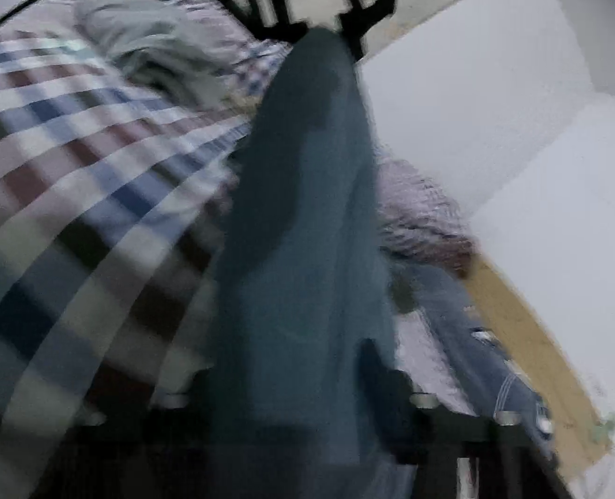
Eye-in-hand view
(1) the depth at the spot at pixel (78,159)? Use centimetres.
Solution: 13.2cm
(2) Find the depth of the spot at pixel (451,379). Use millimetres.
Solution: 641mm
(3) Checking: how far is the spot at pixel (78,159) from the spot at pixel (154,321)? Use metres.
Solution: 0.118m
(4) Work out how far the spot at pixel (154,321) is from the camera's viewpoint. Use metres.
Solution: 0.119m
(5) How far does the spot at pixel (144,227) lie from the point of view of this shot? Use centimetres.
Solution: 15.5cm
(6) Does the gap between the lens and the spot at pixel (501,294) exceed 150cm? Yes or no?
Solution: No
